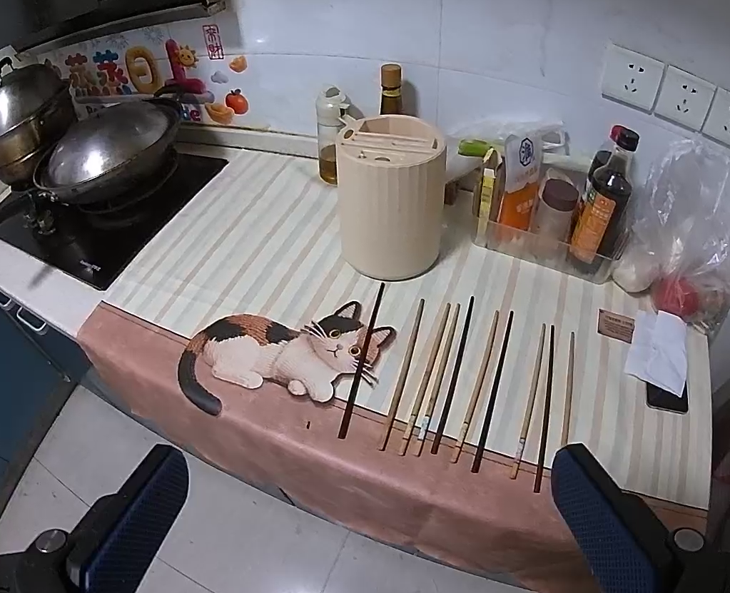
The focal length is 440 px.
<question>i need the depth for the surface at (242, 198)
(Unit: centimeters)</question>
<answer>81.2</answer>
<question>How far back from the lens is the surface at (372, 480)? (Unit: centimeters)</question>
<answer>47.1</answer>
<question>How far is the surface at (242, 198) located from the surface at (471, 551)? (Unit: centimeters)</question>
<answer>72.8</answer>
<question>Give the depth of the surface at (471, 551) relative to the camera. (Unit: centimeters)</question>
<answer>52.1</answer>
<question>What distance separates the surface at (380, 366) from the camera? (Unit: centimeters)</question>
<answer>56.4</answer>
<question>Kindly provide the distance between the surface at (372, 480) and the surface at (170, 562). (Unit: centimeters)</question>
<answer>98.1</answer>
